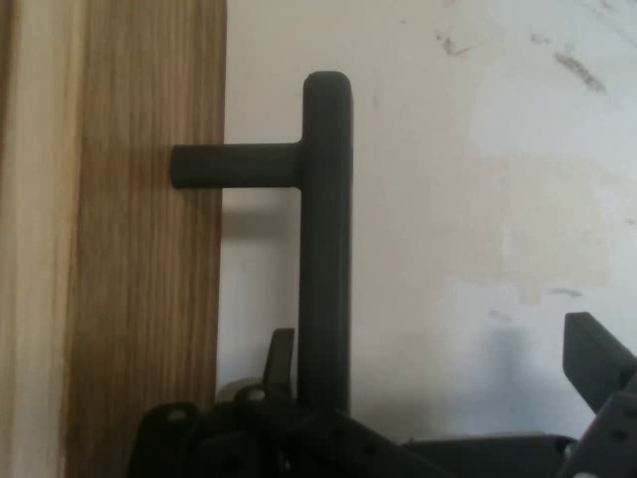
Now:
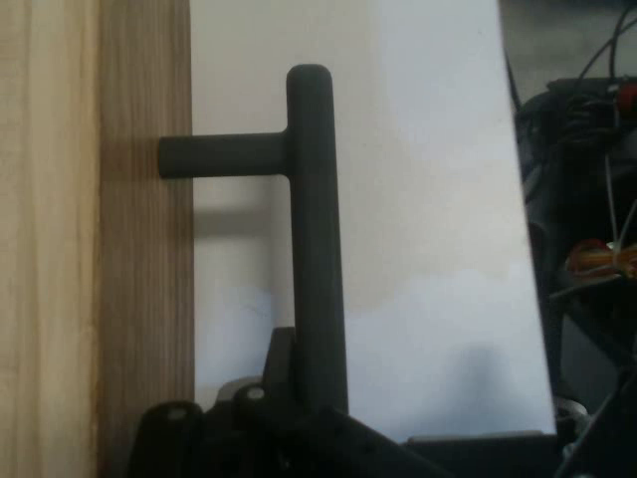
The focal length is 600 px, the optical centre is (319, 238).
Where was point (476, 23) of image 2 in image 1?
out of view
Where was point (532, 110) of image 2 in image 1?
out of view
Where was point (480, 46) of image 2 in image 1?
out of view
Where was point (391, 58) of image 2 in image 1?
out of view
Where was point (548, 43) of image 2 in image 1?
out of view
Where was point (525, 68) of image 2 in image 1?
out of view
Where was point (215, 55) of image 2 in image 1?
out of view
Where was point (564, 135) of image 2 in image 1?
out of view
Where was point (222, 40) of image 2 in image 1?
out of view
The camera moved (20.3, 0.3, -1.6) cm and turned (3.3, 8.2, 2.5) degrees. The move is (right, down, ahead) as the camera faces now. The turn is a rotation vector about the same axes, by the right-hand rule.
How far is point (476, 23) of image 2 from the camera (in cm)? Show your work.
Match in image 1: out of view, so can't triangulate
Depth by eye ≈ 26.8 cm
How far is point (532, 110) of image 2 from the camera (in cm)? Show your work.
Match in image 1: out of view, so can't triangulate
Depth by eye ≈ 69.7 cm
